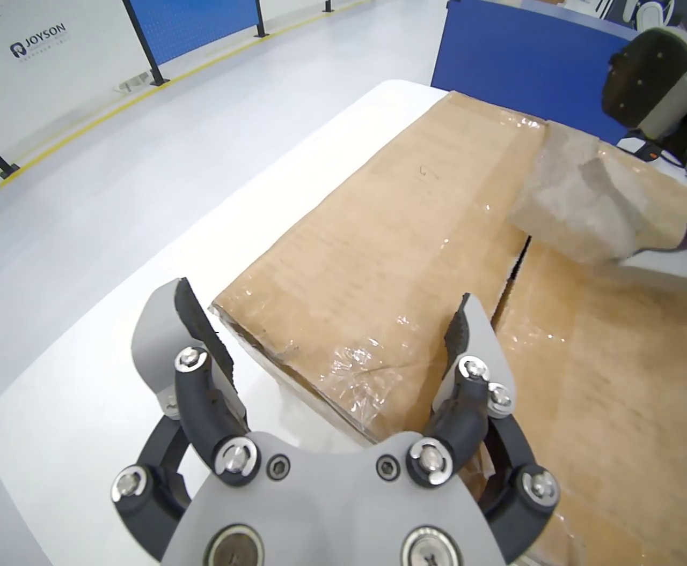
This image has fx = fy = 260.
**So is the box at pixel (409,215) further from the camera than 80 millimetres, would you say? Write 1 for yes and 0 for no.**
1

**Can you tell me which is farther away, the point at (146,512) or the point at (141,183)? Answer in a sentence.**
That's the point at (141,183).

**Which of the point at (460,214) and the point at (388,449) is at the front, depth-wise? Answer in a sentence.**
I'd say the point at (388,449).

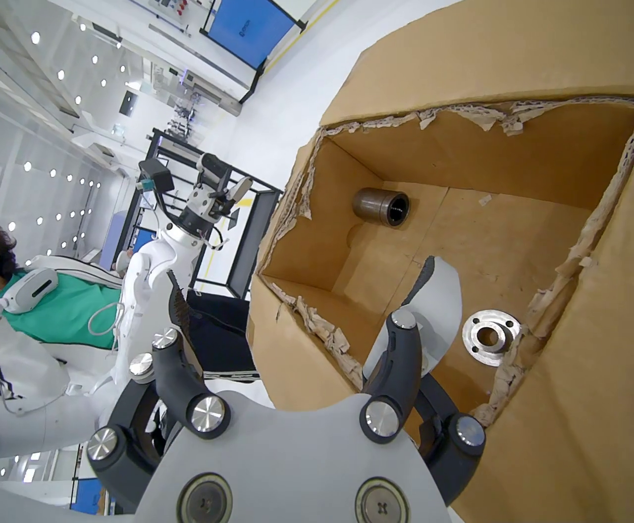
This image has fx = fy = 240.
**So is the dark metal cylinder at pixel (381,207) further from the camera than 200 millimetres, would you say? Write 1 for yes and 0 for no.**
1

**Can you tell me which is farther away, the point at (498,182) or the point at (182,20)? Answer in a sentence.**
That's the point at (182,20).

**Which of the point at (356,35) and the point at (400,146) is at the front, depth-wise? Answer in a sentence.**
I'd say the point at (400,146).

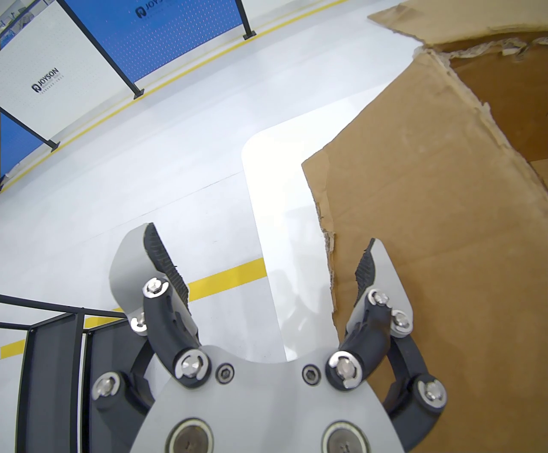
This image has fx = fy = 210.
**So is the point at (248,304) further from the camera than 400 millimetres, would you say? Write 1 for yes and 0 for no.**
1

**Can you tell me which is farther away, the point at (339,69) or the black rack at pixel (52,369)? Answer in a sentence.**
That's the point at (339,69).

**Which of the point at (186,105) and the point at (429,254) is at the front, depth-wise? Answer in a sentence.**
I'd say the point at (429,254).

